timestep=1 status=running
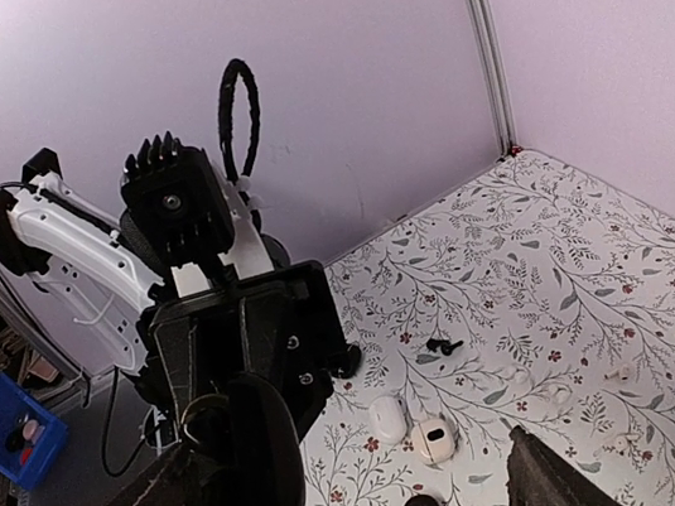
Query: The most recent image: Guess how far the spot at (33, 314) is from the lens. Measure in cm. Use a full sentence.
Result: The camera sees the spot at (33, 314) at a depth of 66 cm.
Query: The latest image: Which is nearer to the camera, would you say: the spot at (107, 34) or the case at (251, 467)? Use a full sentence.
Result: Comparing how far the spot at (107, 34) and the case at (251, 467) are from the camera, the nearer is the case at (251, 467).
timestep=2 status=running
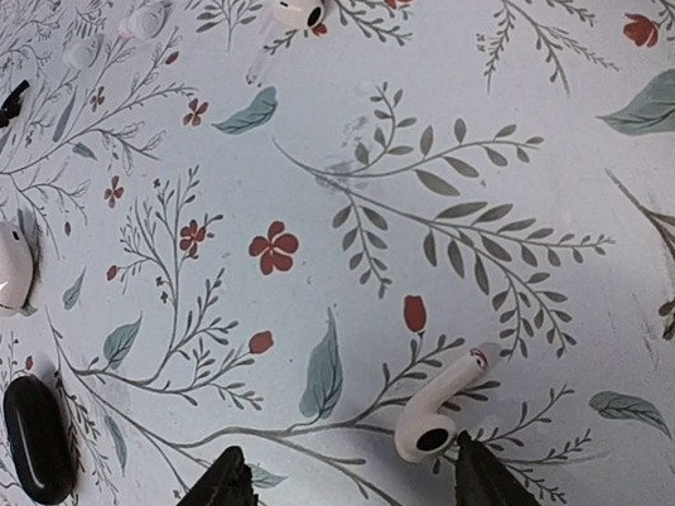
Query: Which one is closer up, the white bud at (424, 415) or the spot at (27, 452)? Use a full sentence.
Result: Of the two, the white bud at (424, 415) and the spot at (27, 452), the one nearest the camera is the white bud at (424, 415).
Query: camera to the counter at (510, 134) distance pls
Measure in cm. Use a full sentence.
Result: The counter at (510, 134) appears at a camera distance of 11 cm.
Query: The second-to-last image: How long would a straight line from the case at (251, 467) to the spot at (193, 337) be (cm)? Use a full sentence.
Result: The distance from the case at (251, 467) to the spot at (193, 337) is 8 cm.
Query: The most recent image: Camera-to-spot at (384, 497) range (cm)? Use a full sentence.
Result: In camera coordinates, the spot at (384, 497) has a depth of 11 cm.
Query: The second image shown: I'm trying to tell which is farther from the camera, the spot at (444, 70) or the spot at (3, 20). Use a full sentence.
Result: Measured from the camera, the farther of the spot at (444, 70) and the spot at (3, 20) is the spot at (3, 20).
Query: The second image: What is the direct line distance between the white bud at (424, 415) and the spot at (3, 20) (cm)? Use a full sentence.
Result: The spot at (3, 20) lies at a distance from the white bud at (424, 415) of about 56 cm.
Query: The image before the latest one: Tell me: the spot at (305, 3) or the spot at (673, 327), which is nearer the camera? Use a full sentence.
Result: Of the spot at (305, 3) and the spot at (673, 327), the camera is closer to the spot at (673, 327).
